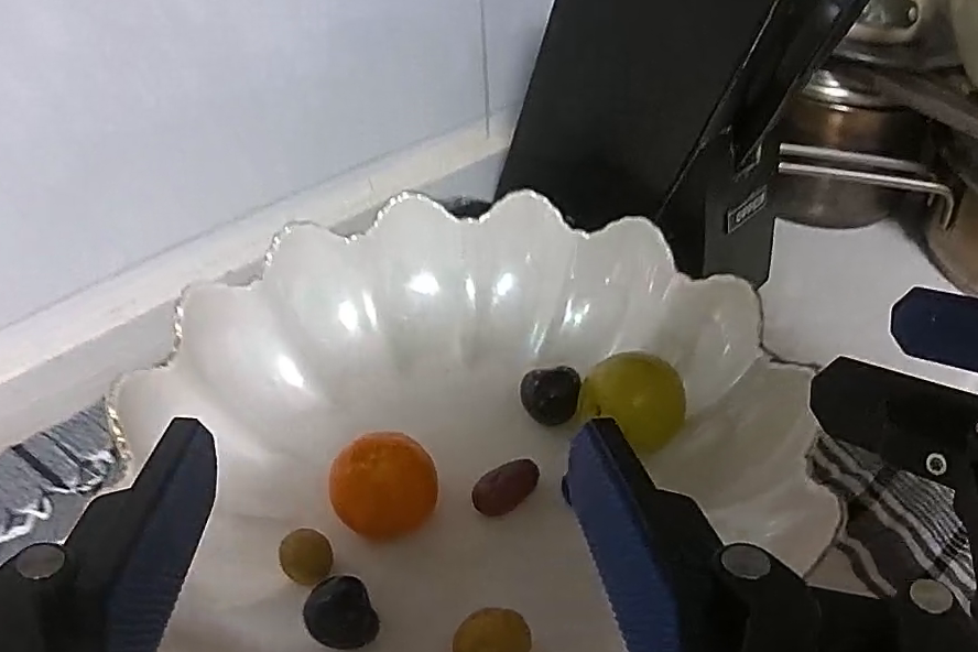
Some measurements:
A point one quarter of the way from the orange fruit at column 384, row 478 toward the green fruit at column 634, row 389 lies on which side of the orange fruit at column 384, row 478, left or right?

Right.

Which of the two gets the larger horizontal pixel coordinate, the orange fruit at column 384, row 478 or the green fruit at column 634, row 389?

The green fruit.

